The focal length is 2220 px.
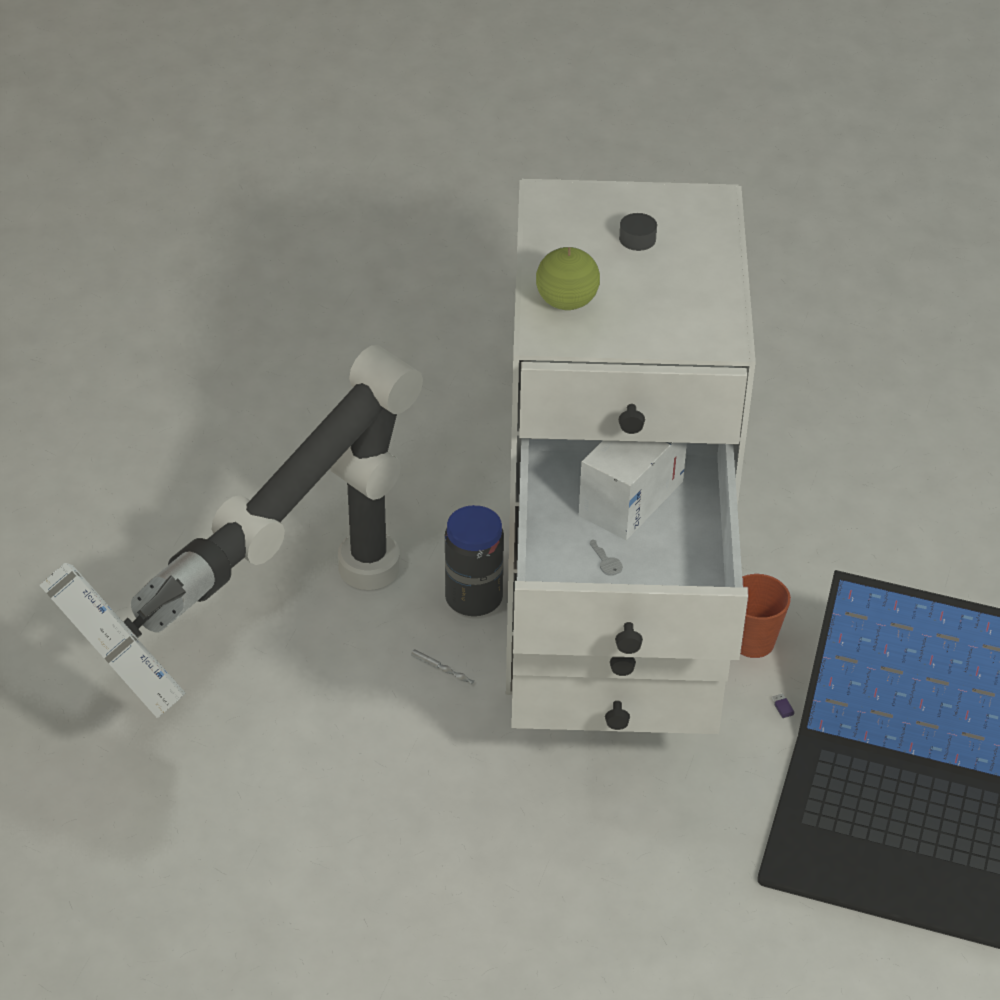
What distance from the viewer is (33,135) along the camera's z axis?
3429 mm

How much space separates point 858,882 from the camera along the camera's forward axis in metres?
2.45

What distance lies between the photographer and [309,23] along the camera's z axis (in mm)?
3659

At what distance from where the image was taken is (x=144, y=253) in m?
3.23

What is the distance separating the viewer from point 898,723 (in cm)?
256.3

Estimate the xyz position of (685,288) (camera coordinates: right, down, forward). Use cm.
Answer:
(19.6, -22.4, 234.6)

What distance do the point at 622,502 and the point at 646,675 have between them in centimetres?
19.0

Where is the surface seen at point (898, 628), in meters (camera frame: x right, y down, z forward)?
(0.458, 0.148, 2.546)

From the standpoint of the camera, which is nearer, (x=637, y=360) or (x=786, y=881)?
(x=637, y=360)

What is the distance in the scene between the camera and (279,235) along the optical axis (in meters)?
3.26

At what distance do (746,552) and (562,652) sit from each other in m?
0.62

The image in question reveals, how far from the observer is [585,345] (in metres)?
2.28

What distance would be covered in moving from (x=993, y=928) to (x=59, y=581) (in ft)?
3.55

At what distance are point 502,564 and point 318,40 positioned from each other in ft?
4.20

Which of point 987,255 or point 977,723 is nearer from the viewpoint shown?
point 977,723

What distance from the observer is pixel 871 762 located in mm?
2565

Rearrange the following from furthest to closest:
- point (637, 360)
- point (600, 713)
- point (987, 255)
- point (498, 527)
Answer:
point (987, 255) > point (498, 527) > point (600, 713) > point (637, 360)
